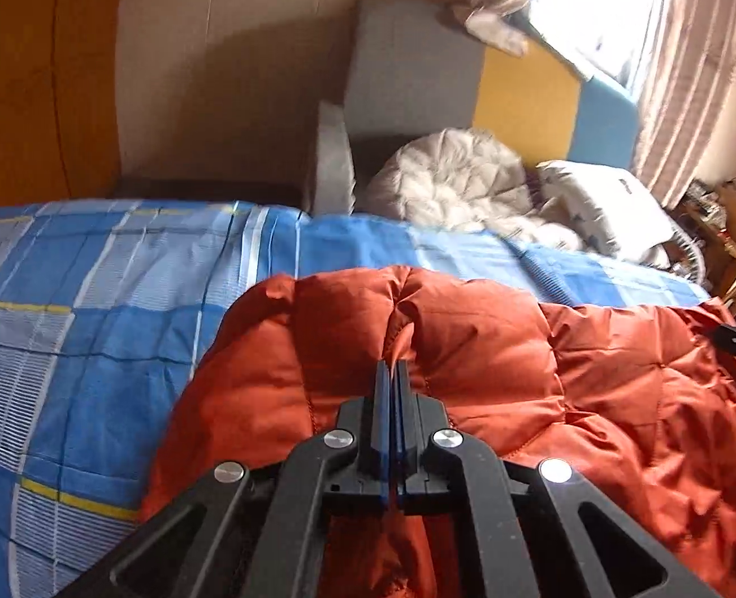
From the surface at (216,163) to the surface at (447,189) it is nine hundred seventy millimetres.
The camera is separated from the surface at (350,433) by eighty millimetres.
The distance from the camera to the surface at (128,278) is two hundred sixty-seven millimetres.
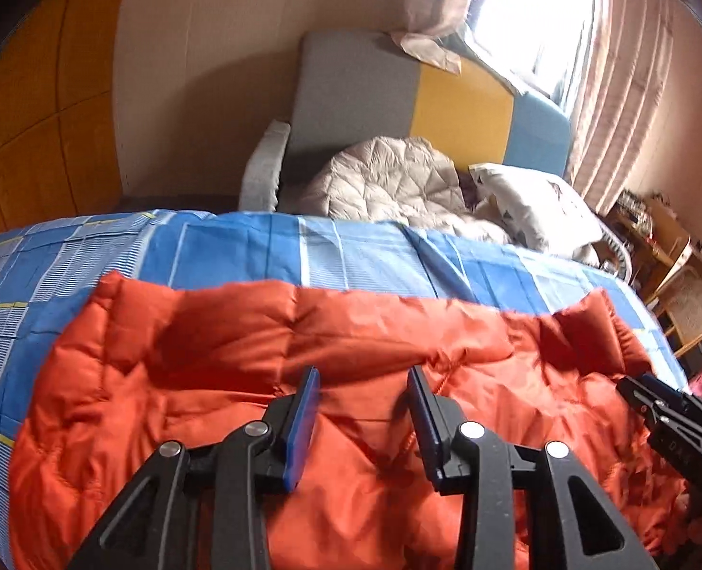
From the surface at (413,204) to the surface at (287,86) it is seven hundred sixty-seven millimetres.
The camera is separated from the surface at (461,101) by eight hundred seven millimetres.
The distance from the camera to the surface at (181,421) is one hundred six millimetres.
